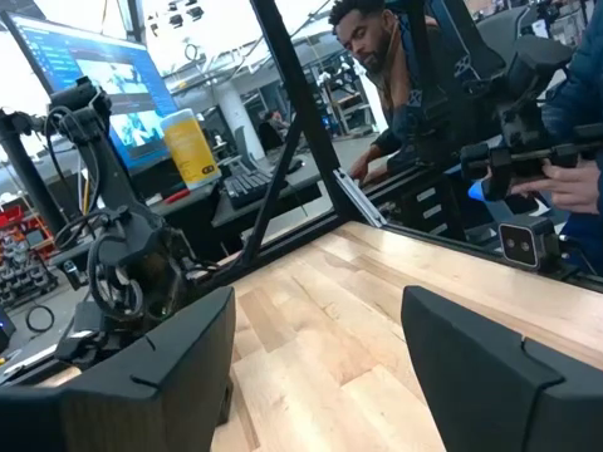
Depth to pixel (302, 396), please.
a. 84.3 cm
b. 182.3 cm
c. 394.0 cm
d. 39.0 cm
d.

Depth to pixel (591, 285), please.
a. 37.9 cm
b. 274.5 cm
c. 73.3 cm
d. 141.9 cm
a.

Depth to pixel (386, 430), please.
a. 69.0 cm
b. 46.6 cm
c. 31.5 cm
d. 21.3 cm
c.

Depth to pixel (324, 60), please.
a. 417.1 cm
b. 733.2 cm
a.

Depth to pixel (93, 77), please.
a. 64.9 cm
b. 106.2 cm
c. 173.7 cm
b.

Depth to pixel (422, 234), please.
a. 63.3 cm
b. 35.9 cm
a.

